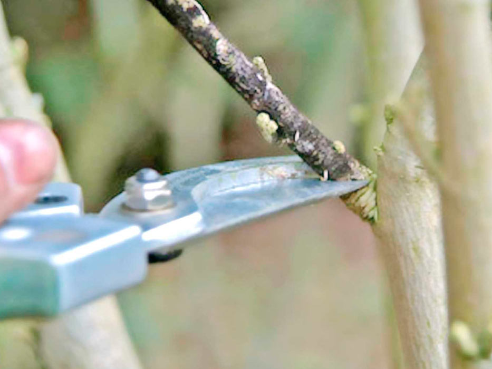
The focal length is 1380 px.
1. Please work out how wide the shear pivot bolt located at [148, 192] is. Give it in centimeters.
about 1.2 cm
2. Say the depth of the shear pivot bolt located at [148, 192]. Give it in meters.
about 0.342 m
